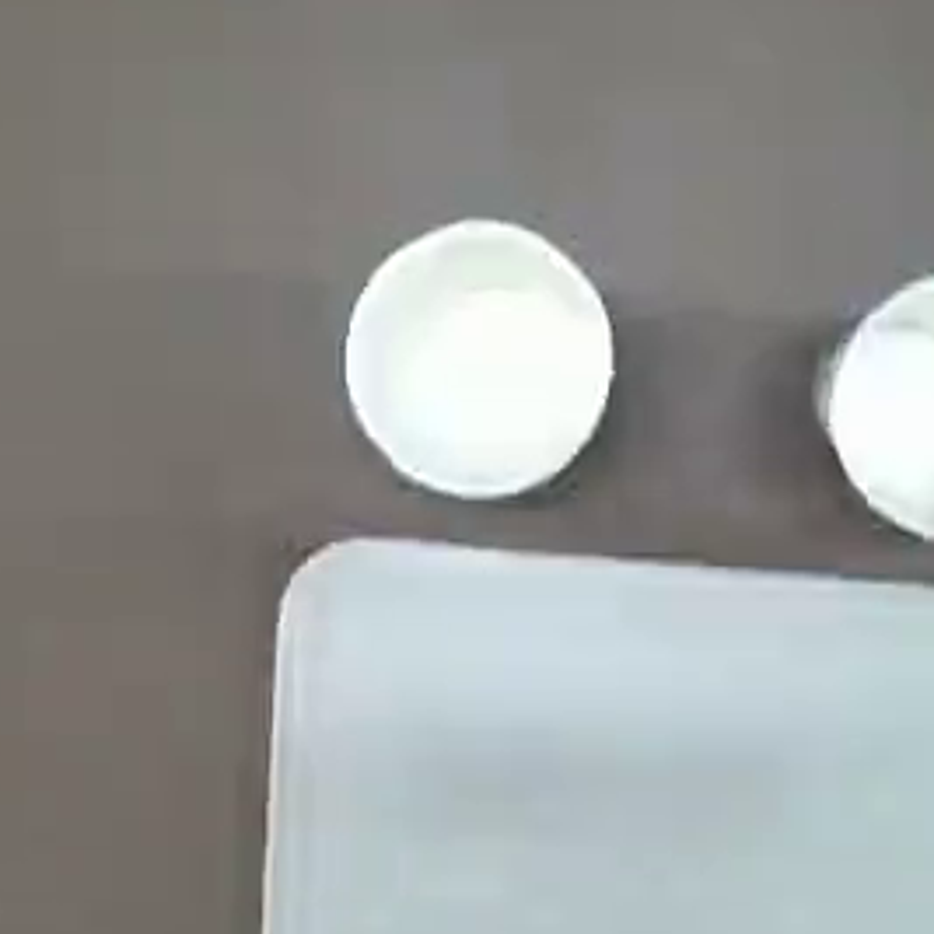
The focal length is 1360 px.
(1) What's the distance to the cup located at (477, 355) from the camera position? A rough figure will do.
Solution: 20 inches.
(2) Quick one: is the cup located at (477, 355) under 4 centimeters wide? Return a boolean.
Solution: False
